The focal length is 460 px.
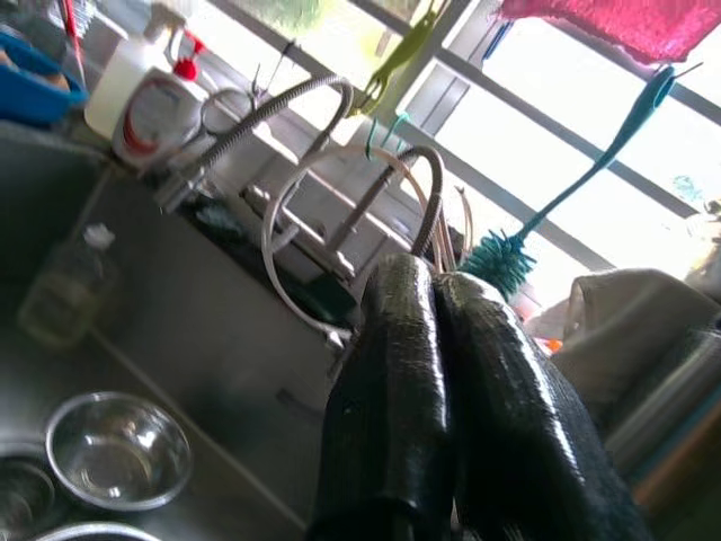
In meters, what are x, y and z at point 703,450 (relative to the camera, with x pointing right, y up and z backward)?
(0.230, -0.124, -0.311)

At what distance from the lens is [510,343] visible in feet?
0.211

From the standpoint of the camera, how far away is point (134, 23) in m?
0.668

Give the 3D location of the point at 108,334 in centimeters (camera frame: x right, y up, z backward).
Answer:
(-35.7, -9.3, -63.5)

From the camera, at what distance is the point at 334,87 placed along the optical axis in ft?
1.616

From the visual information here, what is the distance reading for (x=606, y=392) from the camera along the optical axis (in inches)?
16.27

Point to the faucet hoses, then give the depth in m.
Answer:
(357, 219), 0.572 m

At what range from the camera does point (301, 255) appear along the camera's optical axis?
1.968 feet

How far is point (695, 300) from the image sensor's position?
0.397 metres

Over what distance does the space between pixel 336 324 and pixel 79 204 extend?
15.43 inches

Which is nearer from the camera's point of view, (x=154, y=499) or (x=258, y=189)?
(x=154, y=499)

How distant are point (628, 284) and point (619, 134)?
16.4 centimetres

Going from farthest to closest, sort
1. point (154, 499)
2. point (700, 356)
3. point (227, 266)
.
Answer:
point (227, 266) > point (154, 499) > point (700, 356)

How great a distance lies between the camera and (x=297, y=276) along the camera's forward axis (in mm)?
606

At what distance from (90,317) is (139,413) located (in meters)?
0.158

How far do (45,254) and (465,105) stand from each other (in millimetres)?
614

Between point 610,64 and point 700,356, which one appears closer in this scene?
point 700,356

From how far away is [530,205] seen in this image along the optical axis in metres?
0.596
